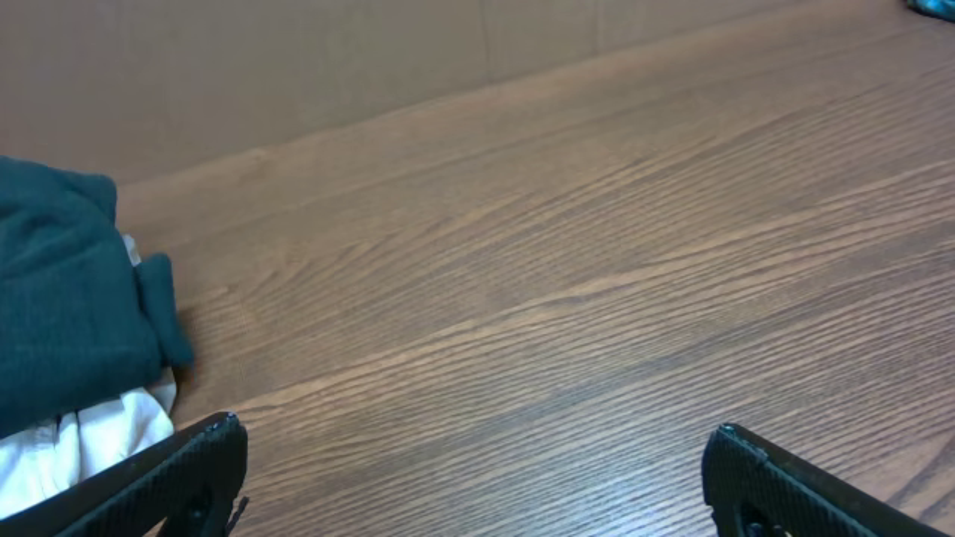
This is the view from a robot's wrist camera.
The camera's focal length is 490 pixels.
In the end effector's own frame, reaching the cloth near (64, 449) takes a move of 20.3 centimeters left, 11.1 centimeters down and 10.1 centimeters forward.
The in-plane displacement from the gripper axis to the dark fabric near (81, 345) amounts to 21.1 centimeters left and 7.6 centimeters down.
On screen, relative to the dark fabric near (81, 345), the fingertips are lower.
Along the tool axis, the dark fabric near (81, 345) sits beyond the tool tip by 14.0 centimeters.
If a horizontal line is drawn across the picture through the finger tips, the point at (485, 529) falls below it.
